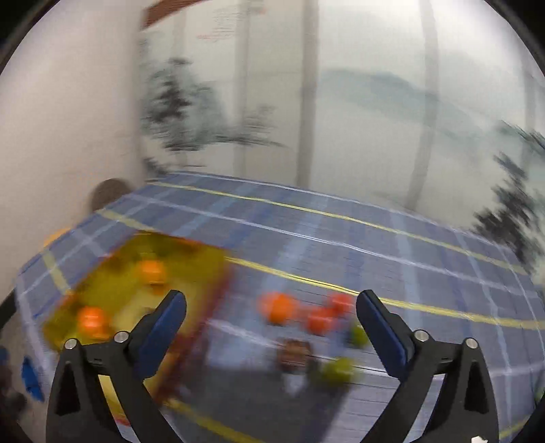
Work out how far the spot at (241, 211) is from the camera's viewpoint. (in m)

The depth is 0.460 metres.

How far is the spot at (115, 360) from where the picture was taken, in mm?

About 48 millimetres from the camera.

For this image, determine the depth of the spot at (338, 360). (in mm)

It's roughly 159 millimetres from the lens.

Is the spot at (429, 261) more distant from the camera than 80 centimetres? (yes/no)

No

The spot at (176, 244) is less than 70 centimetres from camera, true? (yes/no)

Yes

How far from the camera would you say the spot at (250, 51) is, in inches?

32.3 inches, roughly.

